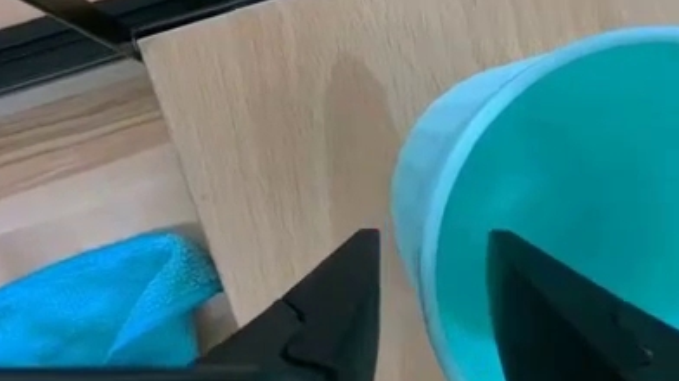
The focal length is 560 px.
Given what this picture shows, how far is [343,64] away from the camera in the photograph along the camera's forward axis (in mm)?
184

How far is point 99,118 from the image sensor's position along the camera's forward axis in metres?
0.231

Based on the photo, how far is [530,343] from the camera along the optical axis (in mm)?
79

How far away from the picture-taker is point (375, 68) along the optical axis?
184mm

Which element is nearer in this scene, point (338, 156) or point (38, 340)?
point (338, 156)

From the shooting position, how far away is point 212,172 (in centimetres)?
18.9

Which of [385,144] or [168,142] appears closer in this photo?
[385,144]

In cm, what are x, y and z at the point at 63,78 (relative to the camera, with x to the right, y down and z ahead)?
(-10.8, -4.4, 22.8)

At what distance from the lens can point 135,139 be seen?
0.760ft

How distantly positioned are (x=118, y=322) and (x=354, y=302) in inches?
7.32

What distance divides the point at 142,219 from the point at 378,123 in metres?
0.110

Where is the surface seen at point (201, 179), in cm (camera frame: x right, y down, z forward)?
(-4.5, -0.4, 18.9)

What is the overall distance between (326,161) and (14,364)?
0.499 ft

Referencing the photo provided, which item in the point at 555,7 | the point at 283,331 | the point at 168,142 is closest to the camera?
the point at 283,331

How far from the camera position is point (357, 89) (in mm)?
185

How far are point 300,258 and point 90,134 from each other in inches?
4.12

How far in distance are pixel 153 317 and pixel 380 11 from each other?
0.455 feet

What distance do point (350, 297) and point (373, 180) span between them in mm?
113

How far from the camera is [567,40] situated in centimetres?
18.0

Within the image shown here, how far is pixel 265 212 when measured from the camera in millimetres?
191

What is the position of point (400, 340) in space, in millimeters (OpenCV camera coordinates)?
(22, 52, 198)

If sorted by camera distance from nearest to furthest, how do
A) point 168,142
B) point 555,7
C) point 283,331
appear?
point 283,331
point 555,7
point 168,142

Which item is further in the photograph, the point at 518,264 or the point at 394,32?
the point at 394,32
